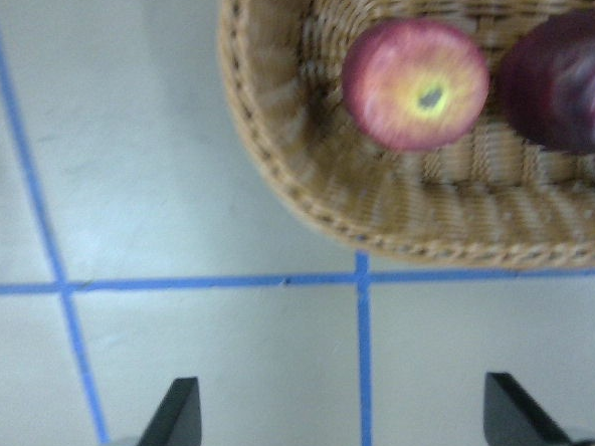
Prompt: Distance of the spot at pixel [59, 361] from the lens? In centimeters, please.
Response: About 40.2 centimeters

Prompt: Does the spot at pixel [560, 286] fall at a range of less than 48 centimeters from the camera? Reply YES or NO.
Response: YES

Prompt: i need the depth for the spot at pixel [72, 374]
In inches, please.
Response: About 16.0 inches

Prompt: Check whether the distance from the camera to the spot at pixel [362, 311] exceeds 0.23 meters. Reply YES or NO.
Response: YES

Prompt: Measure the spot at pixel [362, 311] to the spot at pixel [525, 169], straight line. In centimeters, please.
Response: About 15.8 centimeters

